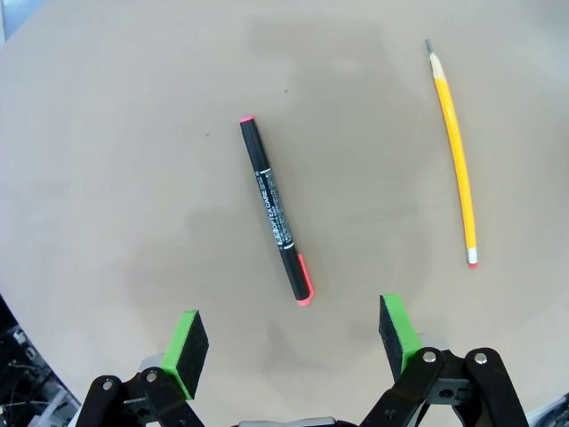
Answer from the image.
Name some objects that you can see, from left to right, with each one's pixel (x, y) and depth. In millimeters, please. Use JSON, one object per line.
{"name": "black marker pen", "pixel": [294, 264], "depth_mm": 216}
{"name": "yellow pencil", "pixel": [443, 89], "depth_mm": 169}

